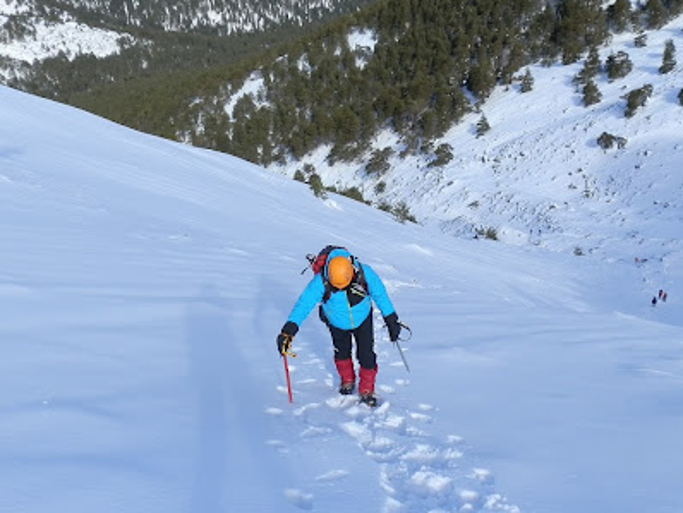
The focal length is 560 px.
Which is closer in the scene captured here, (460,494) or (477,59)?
(460,494)

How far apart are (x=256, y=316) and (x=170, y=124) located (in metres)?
49.1

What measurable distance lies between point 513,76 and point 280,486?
37.3m

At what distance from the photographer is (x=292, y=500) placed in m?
2.89

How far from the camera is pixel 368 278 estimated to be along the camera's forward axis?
4.45 meters

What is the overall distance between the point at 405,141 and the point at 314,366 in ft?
107

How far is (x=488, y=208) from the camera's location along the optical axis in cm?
2717

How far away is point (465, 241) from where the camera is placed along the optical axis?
18290mm

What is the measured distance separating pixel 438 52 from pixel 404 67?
275cm

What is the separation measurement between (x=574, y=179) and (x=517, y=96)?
10.0 meters

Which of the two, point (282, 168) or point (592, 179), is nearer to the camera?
point (592, 179)

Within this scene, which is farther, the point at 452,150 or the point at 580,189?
the point at 452,150

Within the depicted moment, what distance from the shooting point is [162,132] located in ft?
168

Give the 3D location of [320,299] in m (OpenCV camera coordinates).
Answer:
(-0.17, 0.35, 4.49)

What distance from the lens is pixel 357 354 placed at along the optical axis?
15.0 ft

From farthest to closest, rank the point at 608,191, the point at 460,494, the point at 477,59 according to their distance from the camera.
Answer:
the point at 477,59, the point at 608,191, the point at 460,494

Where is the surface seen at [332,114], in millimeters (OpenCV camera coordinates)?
(-659, -10225, 40902)

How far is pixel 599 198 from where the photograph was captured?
2479 cm

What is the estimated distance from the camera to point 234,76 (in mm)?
52908

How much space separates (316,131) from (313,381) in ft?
121

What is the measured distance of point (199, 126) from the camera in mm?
50196

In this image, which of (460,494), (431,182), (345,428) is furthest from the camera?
(431,182)

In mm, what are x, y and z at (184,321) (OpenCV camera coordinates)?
(-1571, 656, 5648)
